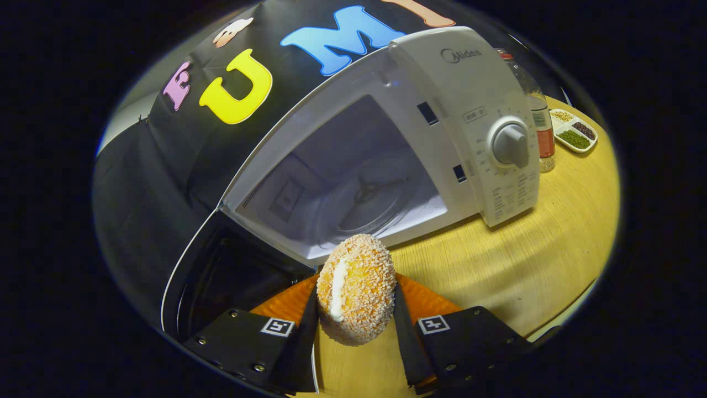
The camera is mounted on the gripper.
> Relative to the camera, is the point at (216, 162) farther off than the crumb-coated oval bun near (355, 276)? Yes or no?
yes
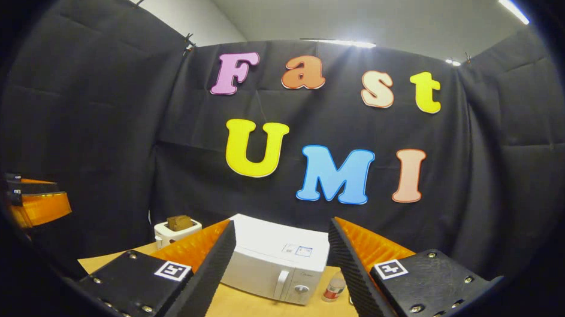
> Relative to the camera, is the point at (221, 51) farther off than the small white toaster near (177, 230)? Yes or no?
yes
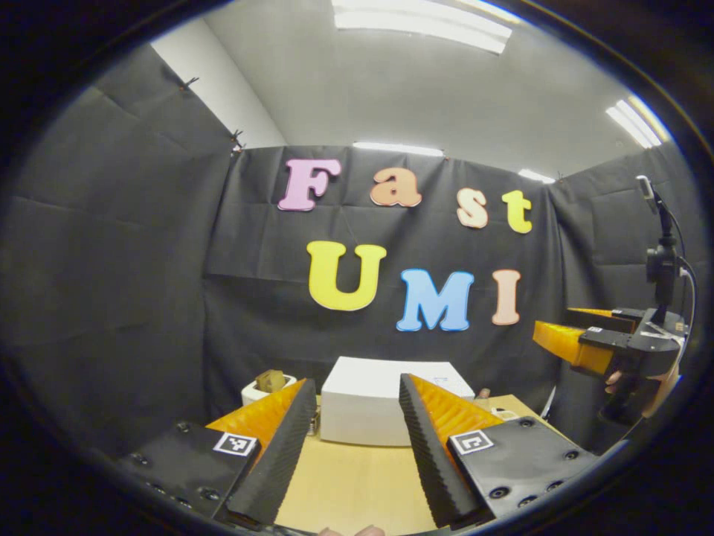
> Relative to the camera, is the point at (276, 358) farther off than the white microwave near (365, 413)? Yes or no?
yes
